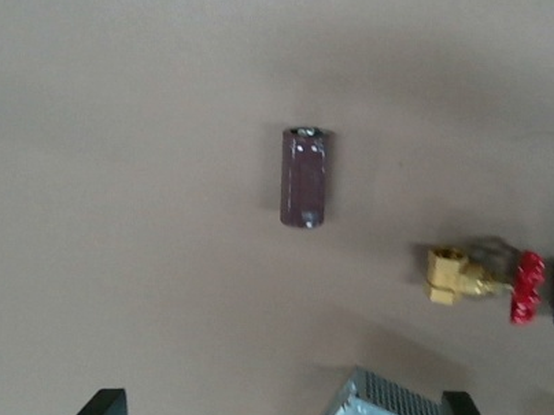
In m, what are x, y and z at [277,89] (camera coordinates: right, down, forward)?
(0.001, -0.076, 0.347)

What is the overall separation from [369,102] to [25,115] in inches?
9.09

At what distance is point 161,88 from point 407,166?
6.73 inches

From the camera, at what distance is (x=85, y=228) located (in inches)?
15.60

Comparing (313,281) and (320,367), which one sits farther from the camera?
(320,367)

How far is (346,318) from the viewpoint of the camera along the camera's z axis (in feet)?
1.310

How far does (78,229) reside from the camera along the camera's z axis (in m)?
0.397

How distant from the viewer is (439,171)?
35.2 cm

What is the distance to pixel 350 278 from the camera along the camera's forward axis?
387 millimetres

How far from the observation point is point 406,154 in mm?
351

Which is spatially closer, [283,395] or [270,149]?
[270,149]

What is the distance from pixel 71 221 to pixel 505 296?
0.321 m

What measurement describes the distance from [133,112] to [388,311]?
9.05 inches

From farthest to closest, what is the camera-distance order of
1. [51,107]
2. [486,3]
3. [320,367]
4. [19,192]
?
1. [320,367]
2. [19,192]
3. [51,107]
4. [486,3]

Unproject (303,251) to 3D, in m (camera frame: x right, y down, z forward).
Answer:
(0.020, 0.032, 0.384)

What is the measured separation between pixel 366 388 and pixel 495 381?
0.106m

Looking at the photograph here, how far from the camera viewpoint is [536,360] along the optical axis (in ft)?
1.292

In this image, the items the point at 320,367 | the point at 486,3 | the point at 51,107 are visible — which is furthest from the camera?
the point at 320,367

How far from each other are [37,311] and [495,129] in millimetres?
365

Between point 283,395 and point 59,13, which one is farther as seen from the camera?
point 283,395

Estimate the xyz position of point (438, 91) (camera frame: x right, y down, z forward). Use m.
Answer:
(0.103, -0.075, 0.335)

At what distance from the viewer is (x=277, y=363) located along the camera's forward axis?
16.52 inches

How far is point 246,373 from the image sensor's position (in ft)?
1.397
